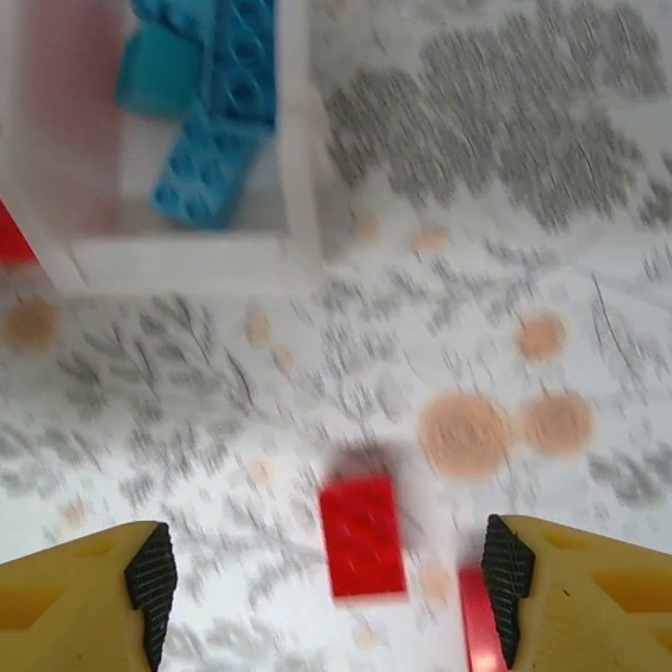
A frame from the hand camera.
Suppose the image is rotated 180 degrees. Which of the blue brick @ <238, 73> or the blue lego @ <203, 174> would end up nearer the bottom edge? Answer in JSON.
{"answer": "the blue brick"}
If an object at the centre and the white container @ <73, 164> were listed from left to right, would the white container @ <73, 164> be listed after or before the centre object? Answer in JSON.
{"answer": "before"}
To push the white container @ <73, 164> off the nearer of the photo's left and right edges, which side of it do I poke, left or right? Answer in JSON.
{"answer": "right"}
